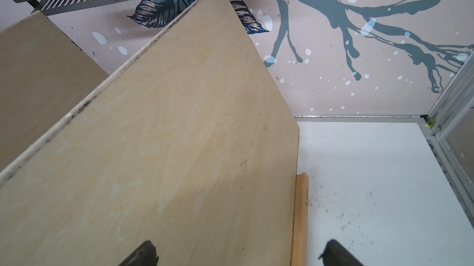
Estimate the left/right move needed to align the gripper with the smooth plywood board seen at (170, 165). [centimetres] Digits only. Count right as positive.
Answer:
-5.6
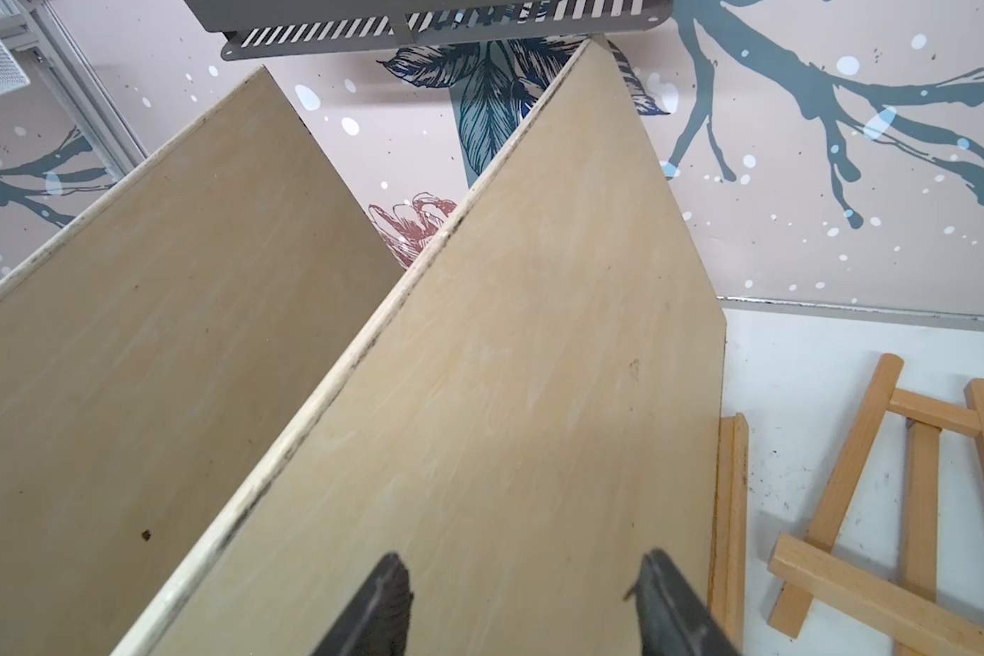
Estimate the left/right move needed to align the gripper with the smooth plywood board seen at (77, 424). [centimetres] Digits only. Count right as positive.
Answer:
-20.2
